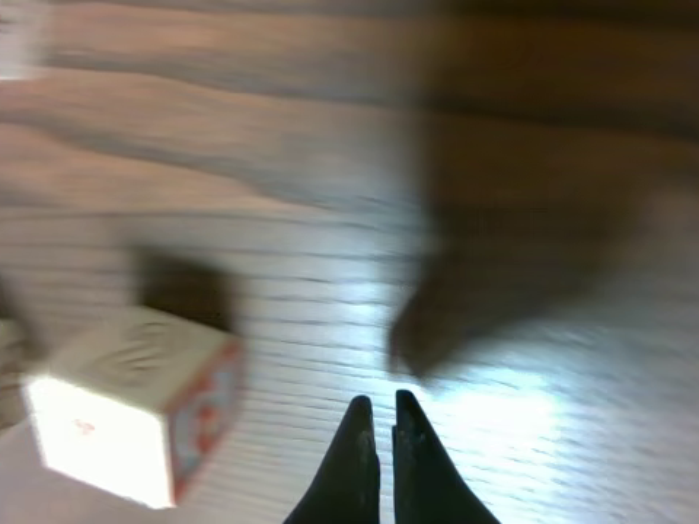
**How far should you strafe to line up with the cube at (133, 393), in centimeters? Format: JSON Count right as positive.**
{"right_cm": -4.5}

